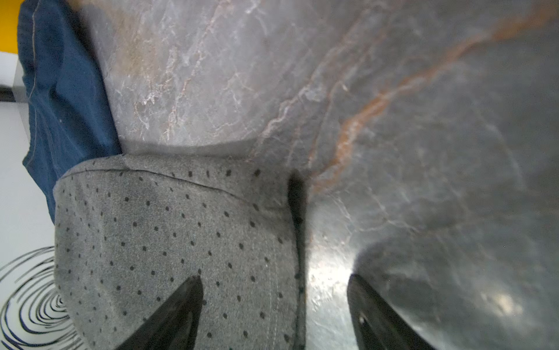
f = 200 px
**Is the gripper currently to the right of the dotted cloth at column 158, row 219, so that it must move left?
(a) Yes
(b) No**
(a) Yes

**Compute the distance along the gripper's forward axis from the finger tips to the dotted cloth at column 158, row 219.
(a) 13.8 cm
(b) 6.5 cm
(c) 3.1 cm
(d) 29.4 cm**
(b) 6.5 cm

